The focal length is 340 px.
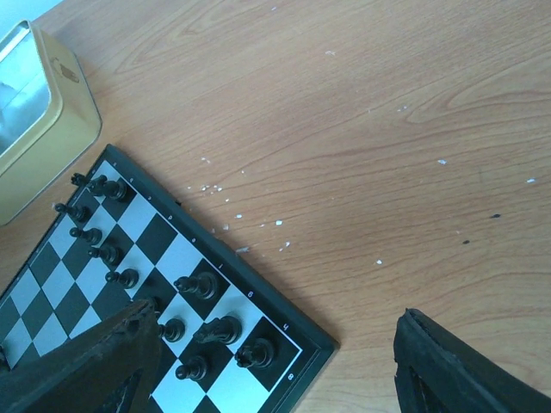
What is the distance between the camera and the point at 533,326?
172mm

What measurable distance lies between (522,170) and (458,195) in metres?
0.037

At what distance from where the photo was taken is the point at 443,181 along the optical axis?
210 mm

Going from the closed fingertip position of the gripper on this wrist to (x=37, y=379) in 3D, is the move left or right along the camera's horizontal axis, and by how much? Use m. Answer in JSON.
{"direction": "left", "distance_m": 0.039}

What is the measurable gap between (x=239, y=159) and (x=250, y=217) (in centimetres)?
5.2

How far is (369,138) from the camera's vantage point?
9.37 inches

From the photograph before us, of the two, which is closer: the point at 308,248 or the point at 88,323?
the point at 308,248

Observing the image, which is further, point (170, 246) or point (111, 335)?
point (170, 246)

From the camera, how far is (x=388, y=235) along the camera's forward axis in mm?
214

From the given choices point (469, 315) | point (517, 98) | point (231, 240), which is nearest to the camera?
point (469, 315)

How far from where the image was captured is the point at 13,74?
0.436 m

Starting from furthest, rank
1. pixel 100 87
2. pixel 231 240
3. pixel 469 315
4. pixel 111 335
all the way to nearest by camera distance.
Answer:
pixel 100 87 > pixel 231 240 > pixel 469 315 > pixel 111 335

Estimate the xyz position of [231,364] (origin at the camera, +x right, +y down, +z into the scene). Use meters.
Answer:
(-0.028, 0.102, 0.214)

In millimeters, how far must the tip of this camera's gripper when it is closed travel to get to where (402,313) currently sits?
130

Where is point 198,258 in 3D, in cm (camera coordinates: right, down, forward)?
(-5.6, 3.9, 24.7)

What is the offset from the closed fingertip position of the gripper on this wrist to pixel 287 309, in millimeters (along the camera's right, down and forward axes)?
(6, 33, 115)

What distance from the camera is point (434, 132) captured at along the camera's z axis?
0.221m

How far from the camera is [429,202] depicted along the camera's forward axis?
0.210m

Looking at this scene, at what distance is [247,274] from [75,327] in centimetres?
16.3

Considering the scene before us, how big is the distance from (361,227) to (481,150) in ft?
0.287

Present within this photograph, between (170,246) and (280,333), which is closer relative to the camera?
(280,333)

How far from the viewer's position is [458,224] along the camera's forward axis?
0.200 m

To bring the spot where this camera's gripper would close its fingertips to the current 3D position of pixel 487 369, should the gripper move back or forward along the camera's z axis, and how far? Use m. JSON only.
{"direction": "back", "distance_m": 0.036}

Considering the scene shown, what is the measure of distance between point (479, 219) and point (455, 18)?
0.487ft

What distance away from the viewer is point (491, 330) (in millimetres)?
179

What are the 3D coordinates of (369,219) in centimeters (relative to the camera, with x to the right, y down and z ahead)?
(6.2, 1.0, 22.2)

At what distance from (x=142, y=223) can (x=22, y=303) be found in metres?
0.151
